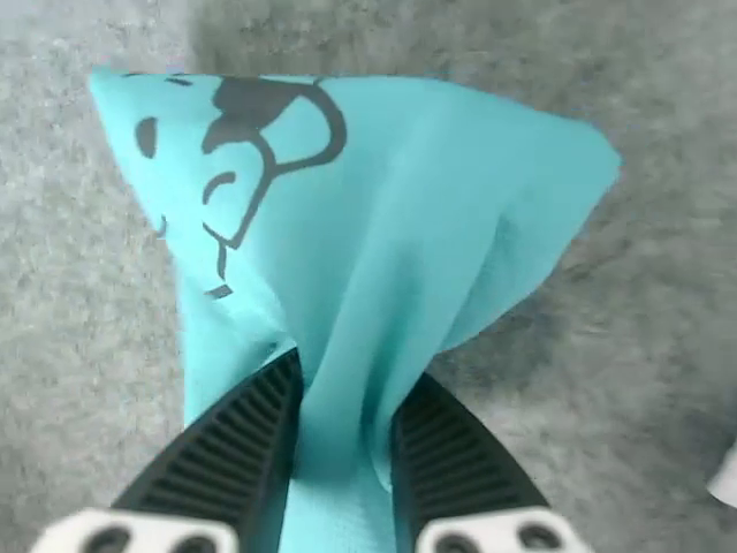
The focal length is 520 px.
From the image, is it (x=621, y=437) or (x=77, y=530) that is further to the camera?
(x=621, y=437)

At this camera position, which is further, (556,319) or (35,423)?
(35,423)

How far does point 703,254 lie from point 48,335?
0.844 feet

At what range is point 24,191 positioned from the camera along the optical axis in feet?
0.68

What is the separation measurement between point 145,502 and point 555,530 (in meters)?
0.06

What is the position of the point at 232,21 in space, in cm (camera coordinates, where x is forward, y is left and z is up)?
(18.3, 5.2, 9.0)

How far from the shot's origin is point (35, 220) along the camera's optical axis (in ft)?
0.68

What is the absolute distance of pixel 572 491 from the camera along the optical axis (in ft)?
0.68

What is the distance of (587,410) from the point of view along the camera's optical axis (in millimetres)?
200

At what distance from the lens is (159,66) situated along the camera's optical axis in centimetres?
19.0

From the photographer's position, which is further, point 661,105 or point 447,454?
point 661,105

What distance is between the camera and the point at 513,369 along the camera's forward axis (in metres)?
0.20

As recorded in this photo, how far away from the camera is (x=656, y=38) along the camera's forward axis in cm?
16.8

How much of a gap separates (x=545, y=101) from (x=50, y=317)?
0.21 meters

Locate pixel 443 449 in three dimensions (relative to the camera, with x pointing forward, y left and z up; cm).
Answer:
(9.6, -1.2, -3.2)

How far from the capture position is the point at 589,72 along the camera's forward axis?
172 millimetres

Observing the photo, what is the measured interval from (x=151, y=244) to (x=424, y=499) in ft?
0.53

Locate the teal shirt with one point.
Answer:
(380,196)
